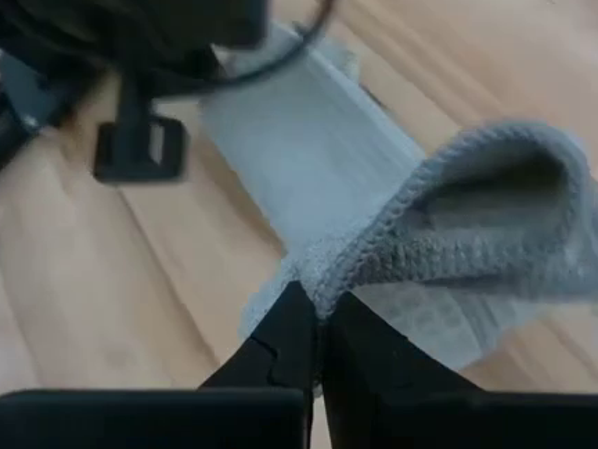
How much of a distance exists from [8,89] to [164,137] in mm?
243

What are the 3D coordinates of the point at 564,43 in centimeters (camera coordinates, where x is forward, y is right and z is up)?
(25.9, 14.9, 10.1)

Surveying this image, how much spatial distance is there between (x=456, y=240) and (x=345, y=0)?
0.819ft

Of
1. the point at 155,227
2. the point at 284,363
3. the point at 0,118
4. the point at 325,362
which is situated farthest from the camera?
the point at 0,118

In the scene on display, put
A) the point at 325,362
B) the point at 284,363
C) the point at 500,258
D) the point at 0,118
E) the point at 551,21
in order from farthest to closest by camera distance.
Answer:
the point at 0,118 → the point at 551,21 → the point at 500,258 → the point at 325,362 → the point at 284,363

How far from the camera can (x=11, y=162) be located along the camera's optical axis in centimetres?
40.5

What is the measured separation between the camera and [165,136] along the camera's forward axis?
23.5 centimetres

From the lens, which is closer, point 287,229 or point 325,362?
point 325,362

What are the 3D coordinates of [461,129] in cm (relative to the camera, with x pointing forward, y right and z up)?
(26.7, 9.4, 5.5)

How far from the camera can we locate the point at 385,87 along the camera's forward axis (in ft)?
0.954

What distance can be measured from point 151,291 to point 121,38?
0.567 feet

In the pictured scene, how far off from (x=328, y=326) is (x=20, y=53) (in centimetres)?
38.1

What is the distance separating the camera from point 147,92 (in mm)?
245

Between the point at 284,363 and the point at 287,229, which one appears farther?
the point at 287,229

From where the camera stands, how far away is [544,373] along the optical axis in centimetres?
22.5

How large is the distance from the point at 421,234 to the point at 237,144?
20.1 centimetres

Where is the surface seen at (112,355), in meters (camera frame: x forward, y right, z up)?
(0.315, -0.133, -0.093)

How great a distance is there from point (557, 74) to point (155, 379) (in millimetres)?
307

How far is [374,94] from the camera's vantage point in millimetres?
292

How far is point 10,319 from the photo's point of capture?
0.360 metres

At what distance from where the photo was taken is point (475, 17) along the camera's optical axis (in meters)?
0.281

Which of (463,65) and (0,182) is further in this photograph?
(0,182)

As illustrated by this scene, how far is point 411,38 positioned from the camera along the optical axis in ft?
0.960
